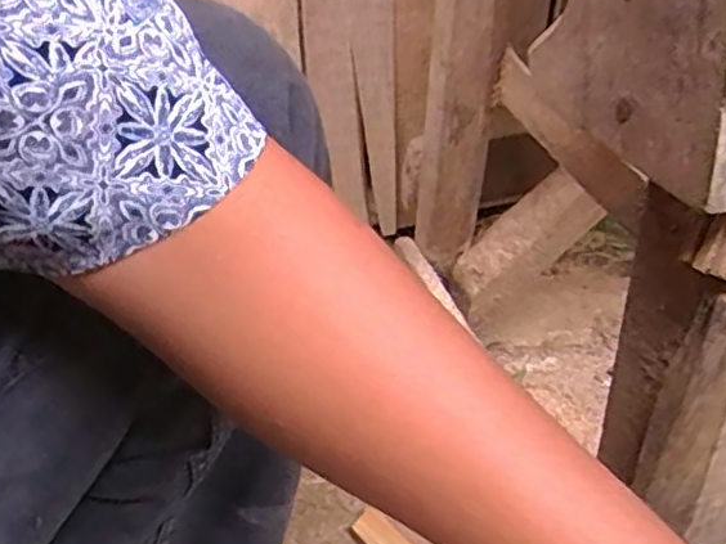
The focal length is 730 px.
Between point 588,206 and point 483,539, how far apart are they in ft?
1.676

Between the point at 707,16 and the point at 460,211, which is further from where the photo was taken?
the point at 460,211

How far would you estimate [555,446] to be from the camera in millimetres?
248

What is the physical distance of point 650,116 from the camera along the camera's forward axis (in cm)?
30.3

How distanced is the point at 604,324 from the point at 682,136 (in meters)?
0.571

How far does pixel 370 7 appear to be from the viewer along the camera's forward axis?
745mm

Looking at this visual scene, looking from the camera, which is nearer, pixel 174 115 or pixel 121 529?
pixel 174 115

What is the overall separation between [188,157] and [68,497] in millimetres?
220

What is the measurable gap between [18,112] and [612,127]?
24.5 centimetres

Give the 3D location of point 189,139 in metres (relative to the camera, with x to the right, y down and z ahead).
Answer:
(-0.054, -0.041, 0.231)

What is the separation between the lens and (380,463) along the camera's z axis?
244 mm

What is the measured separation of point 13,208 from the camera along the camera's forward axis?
0.223 meters

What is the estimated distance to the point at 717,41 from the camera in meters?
0.251

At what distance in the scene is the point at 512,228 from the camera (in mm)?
716

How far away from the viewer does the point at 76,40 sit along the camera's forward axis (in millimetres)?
213

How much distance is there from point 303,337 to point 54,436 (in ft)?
0.571

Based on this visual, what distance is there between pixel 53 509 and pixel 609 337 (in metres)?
0.626

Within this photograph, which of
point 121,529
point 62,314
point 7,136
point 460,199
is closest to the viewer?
point 7,136

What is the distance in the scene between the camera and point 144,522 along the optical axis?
1.302 ft

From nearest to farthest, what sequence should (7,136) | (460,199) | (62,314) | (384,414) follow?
(7,136)
(384,414)
(62,314)
(460,199)

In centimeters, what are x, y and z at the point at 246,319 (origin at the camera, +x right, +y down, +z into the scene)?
(-3.7, 1.5, 23.6)

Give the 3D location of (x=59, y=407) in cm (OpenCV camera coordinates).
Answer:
(-13.7, 6.1, 33.6)

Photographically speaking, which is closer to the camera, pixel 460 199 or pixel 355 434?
pixel 355 434
